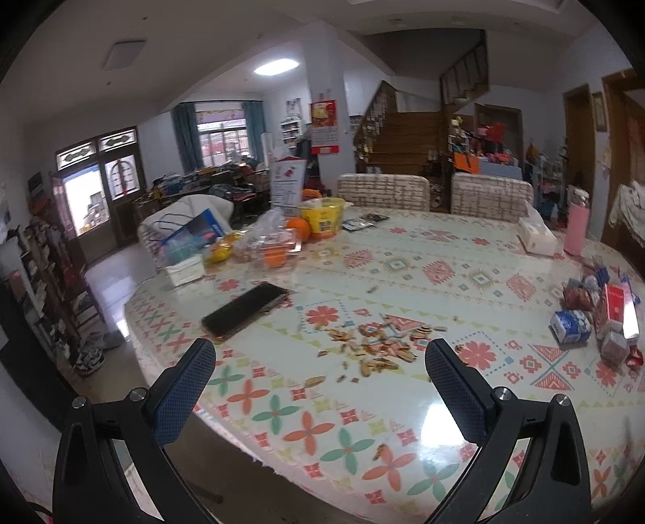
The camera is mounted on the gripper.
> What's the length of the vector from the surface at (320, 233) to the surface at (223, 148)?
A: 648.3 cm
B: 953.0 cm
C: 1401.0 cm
A
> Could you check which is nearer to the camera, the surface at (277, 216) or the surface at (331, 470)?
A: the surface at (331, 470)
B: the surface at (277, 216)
A
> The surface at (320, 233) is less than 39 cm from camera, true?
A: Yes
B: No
B
